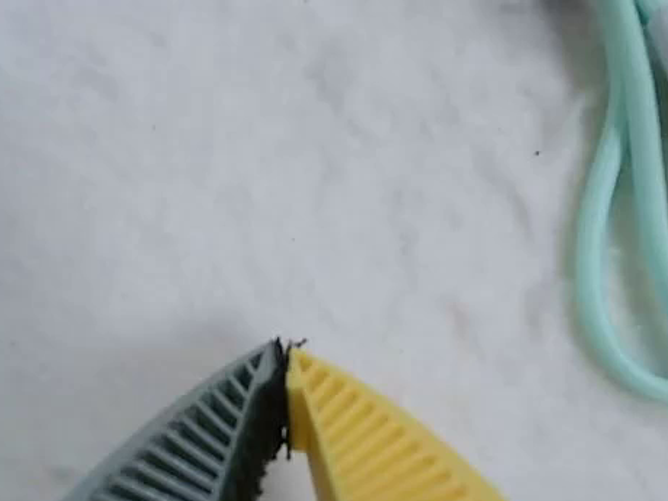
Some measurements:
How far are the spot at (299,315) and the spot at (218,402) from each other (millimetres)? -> 40 millimetres
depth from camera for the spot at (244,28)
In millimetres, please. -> 162 millimetres
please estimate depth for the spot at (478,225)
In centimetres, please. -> 15 centimetres
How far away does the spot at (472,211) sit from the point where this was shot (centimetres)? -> 15 centimetres
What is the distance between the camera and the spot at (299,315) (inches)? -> 6 inches
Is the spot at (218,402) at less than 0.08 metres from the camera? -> no
